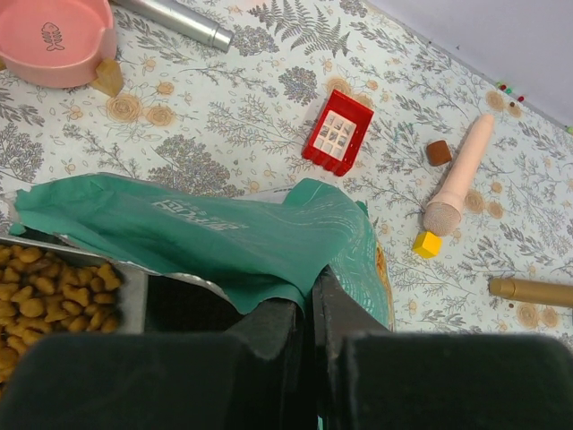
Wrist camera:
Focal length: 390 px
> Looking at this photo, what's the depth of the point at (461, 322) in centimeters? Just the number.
50.5
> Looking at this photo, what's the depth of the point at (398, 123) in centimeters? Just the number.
57.3
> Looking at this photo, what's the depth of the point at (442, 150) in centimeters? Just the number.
54.8
